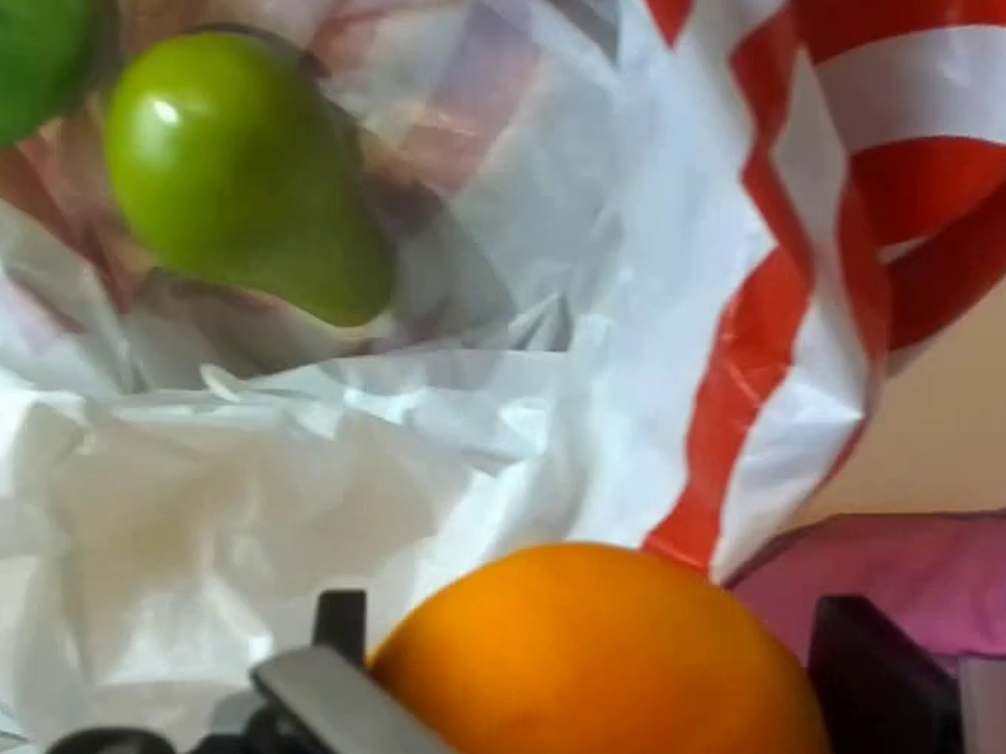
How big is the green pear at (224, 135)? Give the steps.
True size ≈ 7.3 cm
Edge pixels: (194, 34), (273, 296)
Apparent size = √((273 − 194)² + (296 − 34)²) = 274 px
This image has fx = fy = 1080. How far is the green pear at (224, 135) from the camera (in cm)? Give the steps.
Distance = focal length × true size / apparent size = 1080 × 7.3 / 274 = 28.8 cm
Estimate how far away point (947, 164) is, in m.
0.24
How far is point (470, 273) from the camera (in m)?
0.34
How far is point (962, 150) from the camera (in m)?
0.23
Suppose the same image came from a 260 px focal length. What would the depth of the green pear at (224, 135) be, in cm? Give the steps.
Distance = focal length × true size / apparent size = 260 × 7.3 / 274 = 6.9 cm
